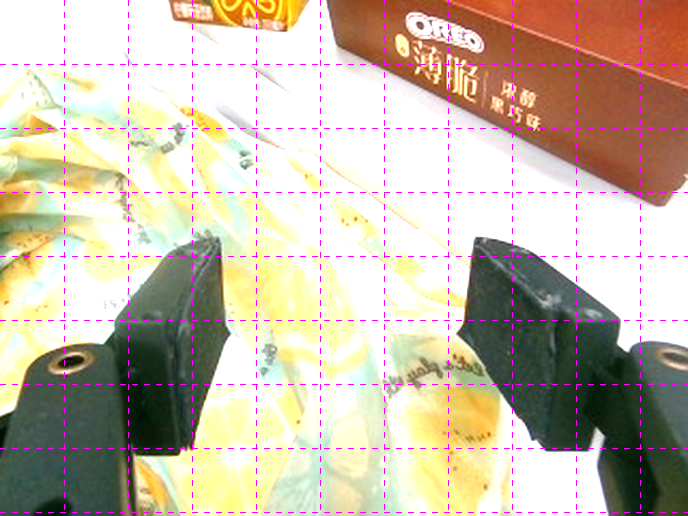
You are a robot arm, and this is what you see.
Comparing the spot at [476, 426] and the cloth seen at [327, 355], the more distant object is the spot at [476, 426].
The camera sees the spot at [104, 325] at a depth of 20.2 cm.
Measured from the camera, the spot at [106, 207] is 21.8 cm away.
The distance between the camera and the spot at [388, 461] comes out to 10.9 cm.
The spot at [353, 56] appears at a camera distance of 26.6 cm.
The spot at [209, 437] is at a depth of 17.0 cm.
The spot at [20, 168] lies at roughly 20.5 cm from the camera.
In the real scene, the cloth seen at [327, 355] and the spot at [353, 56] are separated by 21.6 cm, point to point.
